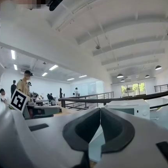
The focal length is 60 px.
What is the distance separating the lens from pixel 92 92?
16.896 ft

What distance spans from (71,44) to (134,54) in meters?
4.33

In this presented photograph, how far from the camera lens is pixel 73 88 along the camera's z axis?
238.19 inches

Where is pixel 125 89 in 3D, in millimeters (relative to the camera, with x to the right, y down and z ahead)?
(3886, 582, 4660)

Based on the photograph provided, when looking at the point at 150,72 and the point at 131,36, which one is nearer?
the point at 131,36

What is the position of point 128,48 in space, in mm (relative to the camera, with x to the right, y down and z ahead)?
(2695, -2267, 2550)

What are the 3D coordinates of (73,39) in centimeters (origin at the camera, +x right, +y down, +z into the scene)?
(-61.8, -220.1, 254.0)

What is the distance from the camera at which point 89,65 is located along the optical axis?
138.52 inches

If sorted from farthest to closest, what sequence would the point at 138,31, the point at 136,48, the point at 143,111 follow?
the point at 136,48
the point at 138,31
the point at 143,111

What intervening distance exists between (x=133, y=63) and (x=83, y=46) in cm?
442.3

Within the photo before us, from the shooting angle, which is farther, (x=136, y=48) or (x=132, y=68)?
(x=132, y=68)

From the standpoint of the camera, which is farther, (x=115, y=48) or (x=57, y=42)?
(x=115, y=48)

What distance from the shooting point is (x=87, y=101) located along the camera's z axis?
4.254 ft

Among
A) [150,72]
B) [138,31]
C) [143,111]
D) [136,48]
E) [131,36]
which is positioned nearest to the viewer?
[143,111]

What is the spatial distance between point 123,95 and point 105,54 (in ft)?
13.58

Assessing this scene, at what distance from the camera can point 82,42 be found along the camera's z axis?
8.305 feet

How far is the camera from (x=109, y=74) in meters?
5.75

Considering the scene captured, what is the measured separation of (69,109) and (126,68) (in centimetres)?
587.8

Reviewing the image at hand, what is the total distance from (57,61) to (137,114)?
7.885ft

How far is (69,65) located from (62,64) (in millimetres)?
345

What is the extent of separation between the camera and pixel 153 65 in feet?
9.47

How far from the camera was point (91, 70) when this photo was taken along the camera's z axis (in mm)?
3654

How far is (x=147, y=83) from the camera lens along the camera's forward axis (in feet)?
11.22
